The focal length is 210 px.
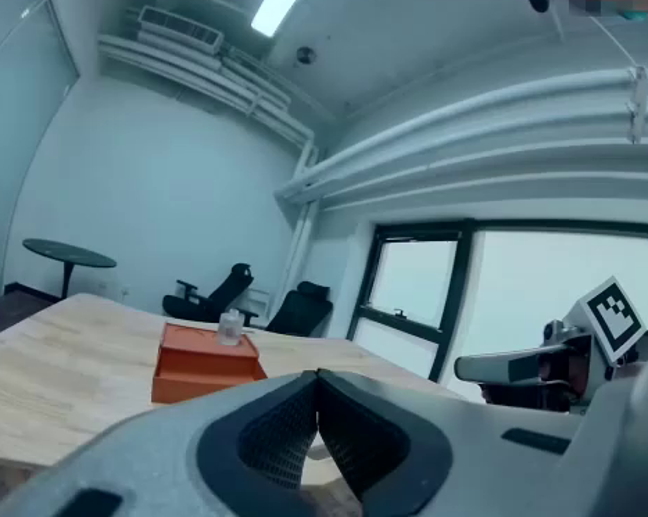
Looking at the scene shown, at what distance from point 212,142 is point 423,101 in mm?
2279

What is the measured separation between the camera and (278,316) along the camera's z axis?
190.3 centimetres

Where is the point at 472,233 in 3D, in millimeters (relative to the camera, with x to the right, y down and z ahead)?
(1088, -189, 1379)

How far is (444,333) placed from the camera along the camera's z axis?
1320 mm

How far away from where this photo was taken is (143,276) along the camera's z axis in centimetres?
172.7

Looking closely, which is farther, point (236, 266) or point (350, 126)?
point (350, 126)

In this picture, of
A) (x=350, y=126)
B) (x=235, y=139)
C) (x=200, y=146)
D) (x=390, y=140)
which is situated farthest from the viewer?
(x=350, y=126)

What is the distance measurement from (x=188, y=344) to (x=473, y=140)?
1.588m

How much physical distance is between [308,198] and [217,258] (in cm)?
126.3

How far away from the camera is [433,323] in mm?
1490

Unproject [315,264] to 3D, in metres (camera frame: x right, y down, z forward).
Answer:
(-0.093, 0.063, 2.377)

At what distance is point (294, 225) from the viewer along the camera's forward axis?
2.790 metres

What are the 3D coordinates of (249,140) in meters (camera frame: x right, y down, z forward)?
(-0.916, -1.493, 2.347)

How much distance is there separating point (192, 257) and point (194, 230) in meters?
0.291

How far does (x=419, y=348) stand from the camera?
148.0cm

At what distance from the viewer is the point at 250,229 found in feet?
7.919

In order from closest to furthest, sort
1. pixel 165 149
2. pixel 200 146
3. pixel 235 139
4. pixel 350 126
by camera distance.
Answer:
pixel 165 149, pixel 200 146, pixel 235 139, pixel 350 126

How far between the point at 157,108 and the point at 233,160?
1.085 meters

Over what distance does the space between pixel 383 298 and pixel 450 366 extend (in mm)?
847

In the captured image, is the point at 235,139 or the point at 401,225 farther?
the point at 235,139

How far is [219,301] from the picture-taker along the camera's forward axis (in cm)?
192.7

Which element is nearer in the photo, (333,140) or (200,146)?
(200,146)

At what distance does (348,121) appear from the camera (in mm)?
2476
